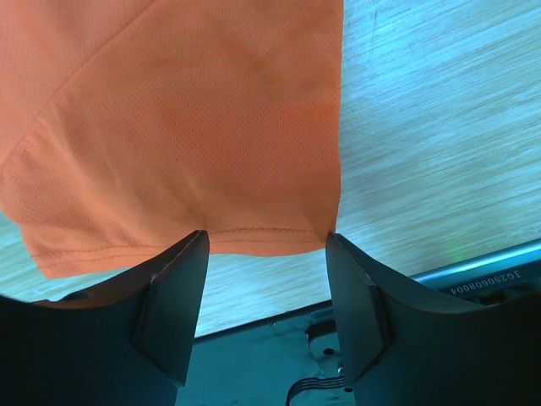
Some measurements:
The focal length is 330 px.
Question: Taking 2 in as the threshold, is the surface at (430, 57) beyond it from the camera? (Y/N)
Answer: Y

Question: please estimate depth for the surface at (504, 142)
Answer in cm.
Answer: approximately 13.8 cm

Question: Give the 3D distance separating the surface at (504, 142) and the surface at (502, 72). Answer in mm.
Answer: approximately 30 mm

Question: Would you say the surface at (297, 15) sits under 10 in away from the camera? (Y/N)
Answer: Y

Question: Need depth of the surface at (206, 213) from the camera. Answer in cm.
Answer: approximately 15.8 cm

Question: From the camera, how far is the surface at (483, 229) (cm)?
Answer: approximately 16.0 cm

